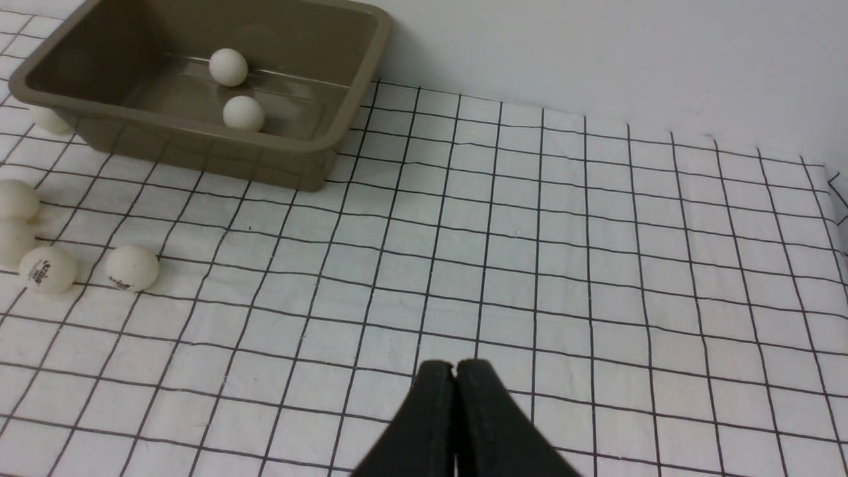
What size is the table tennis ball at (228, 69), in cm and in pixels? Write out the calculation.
Physical span ≈ 4.0 cm
Edges: (228, 48), (228, 86)
Span in the image = 86 - 48 = 38 px
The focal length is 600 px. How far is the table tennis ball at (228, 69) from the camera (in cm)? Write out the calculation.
Distance = focal length × physical span / span in the image = 600 × 4.0 / 38 = 63.2 cm
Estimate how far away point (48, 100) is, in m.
0.518
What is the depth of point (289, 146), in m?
0.504
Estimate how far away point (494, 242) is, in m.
0.566
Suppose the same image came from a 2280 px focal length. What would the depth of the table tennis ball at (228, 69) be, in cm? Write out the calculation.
Distance = focal length × physical span / span in the image = 2280 × 4.0 / 38 = 240.0 cm
